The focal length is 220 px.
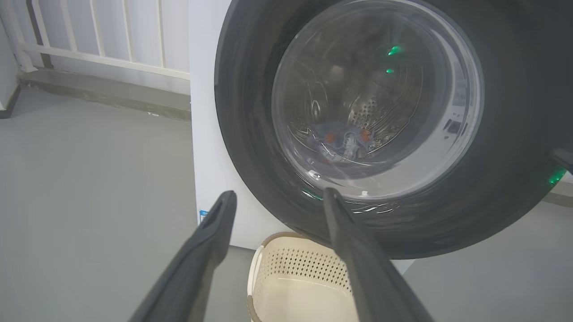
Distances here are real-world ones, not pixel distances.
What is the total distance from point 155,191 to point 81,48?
1073 mm

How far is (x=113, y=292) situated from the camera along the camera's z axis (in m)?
0.427

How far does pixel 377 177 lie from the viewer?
1.494 feet

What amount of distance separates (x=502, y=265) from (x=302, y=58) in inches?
36.67

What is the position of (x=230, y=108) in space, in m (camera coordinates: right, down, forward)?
(-0.094, -0.078, 0.365)

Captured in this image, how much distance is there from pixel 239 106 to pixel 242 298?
1.356 feet

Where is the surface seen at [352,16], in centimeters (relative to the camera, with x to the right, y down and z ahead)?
(9.7, -20.4, 31.5)

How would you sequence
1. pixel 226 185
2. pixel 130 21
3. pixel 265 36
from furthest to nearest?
1. pixel 130 21
2. pixel 226 185
3. pixel 265 36

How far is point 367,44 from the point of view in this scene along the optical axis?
0.342 metres

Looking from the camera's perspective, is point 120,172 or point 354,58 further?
point 120,172

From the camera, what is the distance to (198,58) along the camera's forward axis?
364 millimetres

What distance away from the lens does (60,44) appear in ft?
3.713

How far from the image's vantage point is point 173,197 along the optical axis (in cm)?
67.9

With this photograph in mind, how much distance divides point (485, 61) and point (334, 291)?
0.550 metres

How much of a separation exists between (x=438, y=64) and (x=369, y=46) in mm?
112

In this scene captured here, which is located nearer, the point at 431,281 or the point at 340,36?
the point at 340,36

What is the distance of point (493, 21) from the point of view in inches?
10.37

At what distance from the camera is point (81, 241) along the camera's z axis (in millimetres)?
501

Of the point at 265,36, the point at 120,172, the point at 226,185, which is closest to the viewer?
the point at 265,36

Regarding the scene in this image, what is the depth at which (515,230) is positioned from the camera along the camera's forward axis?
0.868m

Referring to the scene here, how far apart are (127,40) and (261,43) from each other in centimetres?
113.2

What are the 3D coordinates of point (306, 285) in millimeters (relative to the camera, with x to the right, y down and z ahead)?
(50, 322, 538)

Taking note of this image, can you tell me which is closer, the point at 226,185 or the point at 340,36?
the point at 340,36
